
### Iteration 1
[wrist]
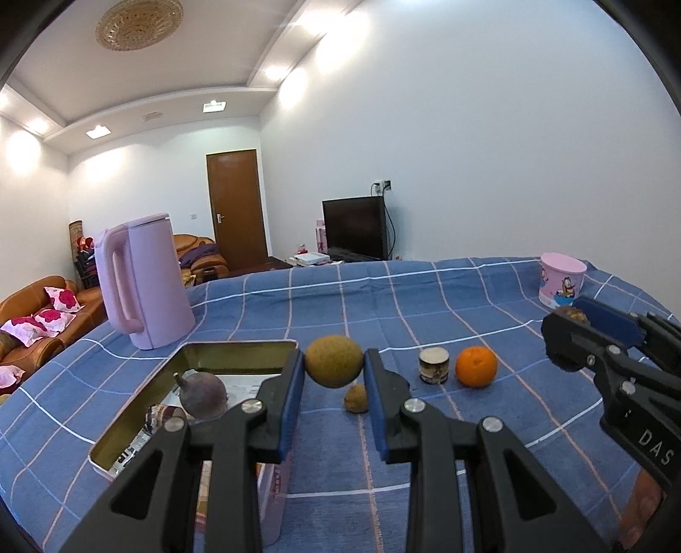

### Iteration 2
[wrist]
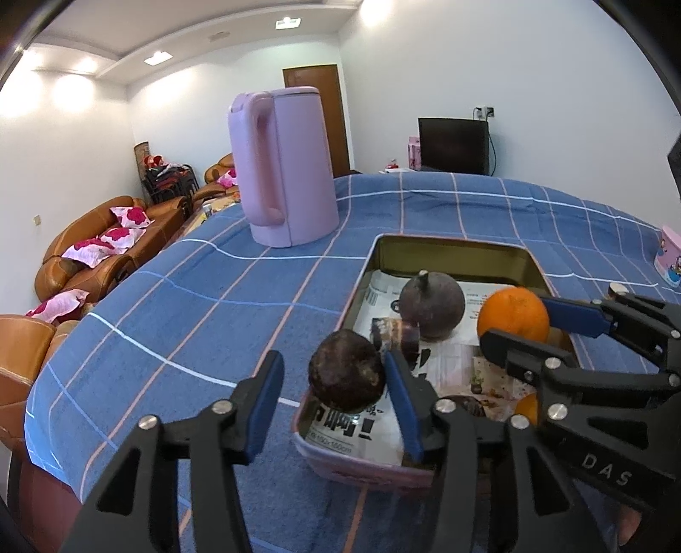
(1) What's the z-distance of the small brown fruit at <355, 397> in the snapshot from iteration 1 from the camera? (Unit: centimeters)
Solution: 21.5 centimeters, roughly.
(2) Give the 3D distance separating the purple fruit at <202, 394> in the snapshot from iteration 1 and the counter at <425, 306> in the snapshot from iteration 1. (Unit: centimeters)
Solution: It's about 35.1 centimeters.
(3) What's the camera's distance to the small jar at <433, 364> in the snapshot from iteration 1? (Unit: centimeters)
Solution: It's 23.4 centimeters away.
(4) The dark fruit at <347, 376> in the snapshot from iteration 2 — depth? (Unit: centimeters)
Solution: I'd say 10.0 centimeters.
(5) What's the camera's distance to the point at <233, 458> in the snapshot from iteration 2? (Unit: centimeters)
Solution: Looks like 6.0 centimeters.
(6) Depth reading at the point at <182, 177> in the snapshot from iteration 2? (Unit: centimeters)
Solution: I'd estimate 302.3 centimeters.
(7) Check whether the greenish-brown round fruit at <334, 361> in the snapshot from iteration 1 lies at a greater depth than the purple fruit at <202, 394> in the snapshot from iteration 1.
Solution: No.
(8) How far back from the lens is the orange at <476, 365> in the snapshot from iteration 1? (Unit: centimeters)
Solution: 21.6 centimeters or so.
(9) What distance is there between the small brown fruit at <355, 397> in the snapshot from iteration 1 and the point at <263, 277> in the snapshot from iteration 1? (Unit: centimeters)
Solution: ~32.4 centimeters
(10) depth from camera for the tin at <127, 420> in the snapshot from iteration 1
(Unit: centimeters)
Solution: The camera is 15.5 centimeters from the tin at <127, 420> in the snapshot from iteration 1.
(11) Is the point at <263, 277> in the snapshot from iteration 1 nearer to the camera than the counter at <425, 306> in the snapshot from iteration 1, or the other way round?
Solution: The counter at <425, 306> in the snapshot from iteration 1 is nearer the lens.
